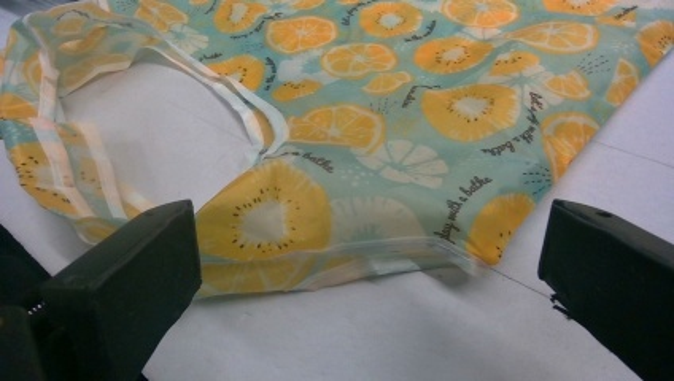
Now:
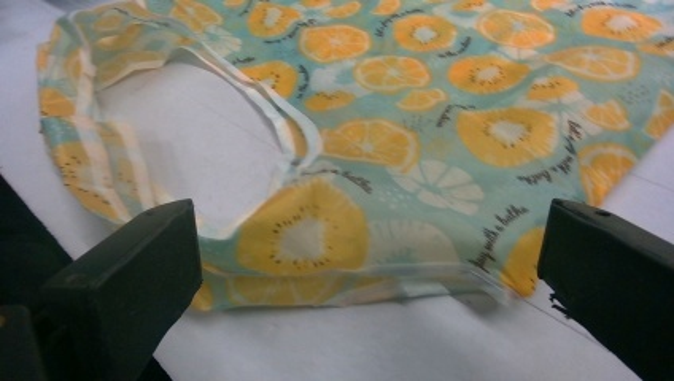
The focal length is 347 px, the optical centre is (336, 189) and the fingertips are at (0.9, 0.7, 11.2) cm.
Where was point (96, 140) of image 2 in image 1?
[55, 140]
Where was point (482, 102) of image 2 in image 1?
[447, 81]
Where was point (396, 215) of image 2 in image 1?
[358, 192]
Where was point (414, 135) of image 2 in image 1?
[380, 117]
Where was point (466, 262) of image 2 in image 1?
[432, 235]
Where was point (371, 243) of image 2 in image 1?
[334, 221]
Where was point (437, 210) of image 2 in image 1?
[400, 185]
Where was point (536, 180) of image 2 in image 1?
[499, 151]
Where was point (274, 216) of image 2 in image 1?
[233, 200]
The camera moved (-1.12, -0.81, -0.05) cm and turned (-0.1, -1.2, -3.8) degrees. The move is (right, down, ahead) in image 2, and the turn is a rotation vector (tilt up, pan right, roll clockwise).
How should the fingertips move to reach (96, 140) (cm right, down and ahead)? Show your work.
Match in image 1: (55, 140)
Lens distortion: small
Corrected for the turn = (55, 140) rotated by (0.1, 1.2, 3.8) degrees = (71, 122)
Shift in x = 71 - 96 = -25 px
Pixels from centre = 71 - 336 = -265 px
Depth = (focal length · move right - pixels from centre · move ahead) / shift = (347 · (-1.12) - (-265) · (-0.05)) / (-25) = (-388.64 - 13.25) / (-25) = -401.89 / (-25) = 16.1 cm
Right of the camera ≈ -11.3 cm
Down from the camera ≈ -2.3 cm
From the fingertips = (right, down, depth) - fingertips = (-11.3, -2.3, 16.1) - (0.9, 0.7, 11.2) = (-12.2, -3.0, 4.9) cm
Would closing now pinch that exact spot? no
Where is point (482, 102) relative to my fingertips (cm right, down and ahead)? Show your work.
Match in image 1: (447, 81)
Lens distortion: small
Corrected for the turn = (447, 81) rotated by (0.1, 1.2, 3.8) degrees = (462, 87)
Shift in x = 462 - 482 = -20 px
Pixels from centre = 462 - 336 = 126 px
Depth = (focal length · move right - pixels from centre · move ahead) / shift = (347 · (-1.12) - 126 · (-0.05)) / (-20) = (-388.64 - (-6.3)) / (-20) = -382.34 / (-20) = 19.1 cm
Right of the camera = (x - centre x) · depth / focal length = (482 - 336) · 19.1 / 347 = 8.0 cm
Down from the camera = (y - centre y) · depth / focal length = (102 - 189) · 19.1 / 347 = -4.8 cm
From the fingertips = (right, down, depth) - fingertips = (8.0, -4.8, 19.1) - (0.9, 0.7, 11.2) = (7.1, -5.5, 7.9) cm
Would closing now pinch that exact spot? no
